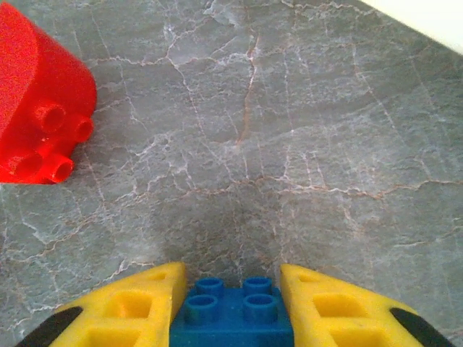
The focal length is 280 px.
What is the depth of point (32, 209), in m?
0.106
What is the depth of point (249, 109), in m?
0.105
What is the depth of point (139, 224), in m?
0.104
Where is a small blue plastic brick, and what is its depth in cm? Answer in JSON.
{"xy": [218, 316], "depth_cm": 7.6}
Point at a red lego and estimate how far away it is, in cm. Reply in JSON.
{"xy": [47, 87], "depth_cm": 8.2}
